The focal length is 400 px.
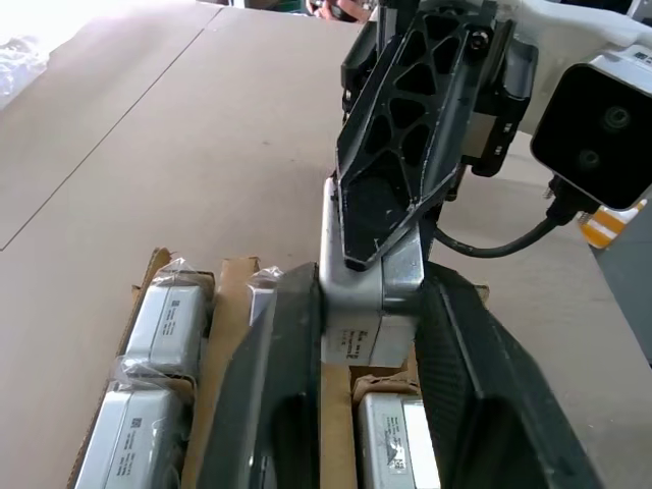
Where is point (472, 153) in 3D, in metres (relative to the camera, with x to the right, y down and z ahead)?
(0.049, -0.031, 0.134)

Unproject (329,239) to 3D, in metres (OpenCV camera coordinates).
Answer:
(0.001, -0.001, 0.086)

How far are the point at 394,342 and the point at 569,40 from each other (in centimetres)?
10.8

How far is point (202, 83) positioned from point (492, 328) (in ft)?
1.303

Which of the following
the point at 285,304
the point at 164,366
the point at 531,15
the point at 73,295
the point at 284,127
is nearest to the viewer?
the point at 285,304

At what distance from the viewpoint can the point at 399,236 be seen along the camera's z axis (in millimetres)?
84

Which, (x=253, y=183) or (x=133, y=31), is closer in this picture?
(x=253, y=183)

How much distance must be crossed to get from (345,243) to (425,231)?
0.064ft

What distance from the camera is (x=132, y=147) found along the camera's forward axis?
0.314 meters

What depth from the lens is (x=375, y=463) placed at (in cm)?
13.9

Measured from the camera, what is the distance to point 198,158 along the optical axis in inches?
12.14

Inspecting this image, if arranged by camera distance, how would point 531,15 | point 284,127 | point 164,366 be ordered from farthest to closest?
1. point 284,127
2. point 164,366
3. point 531,15

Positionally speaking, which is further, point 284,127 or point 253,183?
point 284,127

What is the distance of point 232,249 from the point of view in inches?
9.72

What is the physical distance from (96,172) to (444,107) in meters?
0.285

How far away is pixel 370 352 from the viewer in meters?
0.096

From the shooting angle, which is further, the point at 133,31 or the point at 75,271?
the point at 133,31

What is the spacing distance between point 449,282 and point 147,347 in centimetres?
12.7

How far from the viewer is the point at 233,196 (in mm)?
282

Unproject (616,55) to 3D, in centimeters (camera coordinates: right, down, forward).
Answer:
(8.6, -5.6, 11.7)

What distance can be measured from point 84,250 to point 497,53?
244mm

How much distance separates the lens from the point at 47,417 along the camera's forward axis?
180 mm

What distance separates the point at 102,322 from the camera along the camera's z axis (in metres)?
0.214
